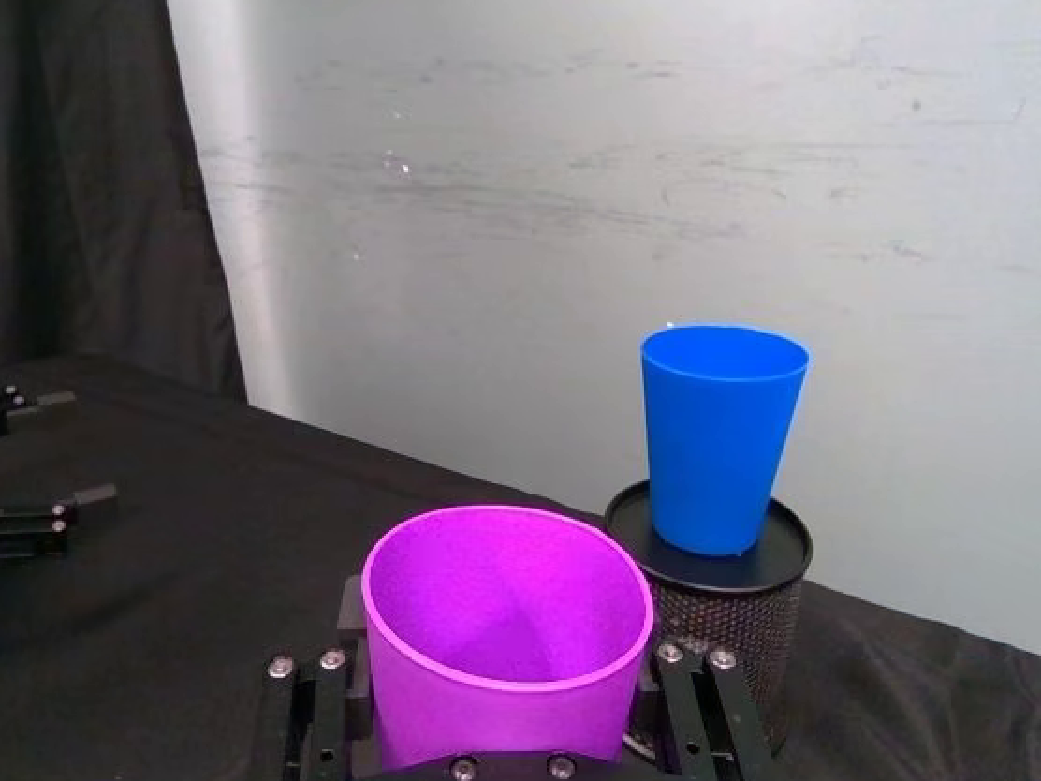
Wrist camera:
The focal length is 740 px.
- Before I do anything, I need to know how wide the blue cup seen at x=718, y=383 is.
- 50mm.
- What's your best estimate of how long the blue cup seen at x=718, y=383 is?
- 96mm.
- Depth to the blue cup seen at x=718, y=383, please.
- 261mm.
